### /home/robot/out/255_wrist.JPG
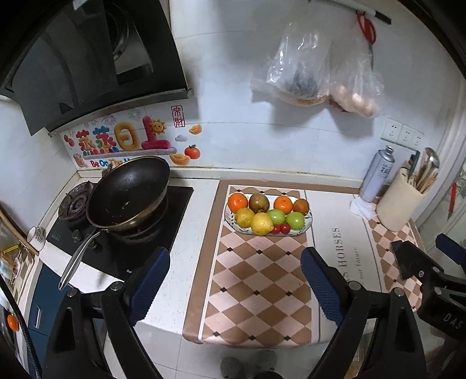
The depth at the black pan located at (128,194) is 56.9 cm.
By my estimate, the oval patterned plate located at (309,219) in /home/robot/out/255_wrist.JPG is 52.5 cm from the camera.
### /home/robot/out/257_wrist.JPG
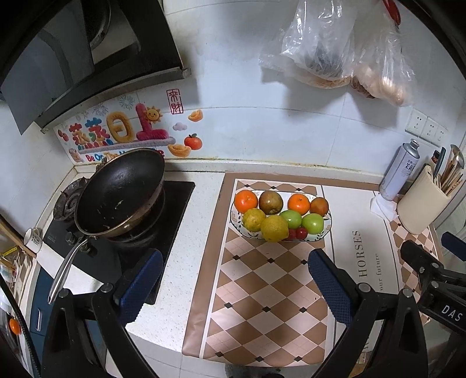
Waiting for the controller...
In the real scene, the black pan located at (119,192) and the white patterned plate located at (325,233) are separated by 62.1 cm, point to point.
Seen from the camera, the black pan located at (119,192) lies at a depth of 49.4 cm.
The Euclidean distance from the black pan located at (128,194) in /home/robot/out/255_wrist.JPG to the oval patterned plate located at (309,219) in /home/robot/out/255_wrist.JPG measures 62.8 cm.
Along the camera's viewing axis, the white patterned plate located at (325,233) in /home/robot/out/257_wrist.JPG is 40.6 cm out.
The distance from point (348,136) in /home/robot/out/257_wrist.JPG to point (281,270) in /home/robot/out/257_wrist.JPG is 43.2 cm.
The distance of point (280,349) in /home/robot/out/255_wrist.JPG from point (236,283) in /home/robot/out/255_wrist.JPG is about 21.4 cm.
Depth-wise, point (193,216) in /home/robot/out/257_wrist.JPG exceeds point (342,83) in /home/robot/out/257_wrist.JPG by 21.0 cm.
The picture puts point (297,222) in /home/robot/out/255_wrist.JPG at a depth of 49.3 cm.
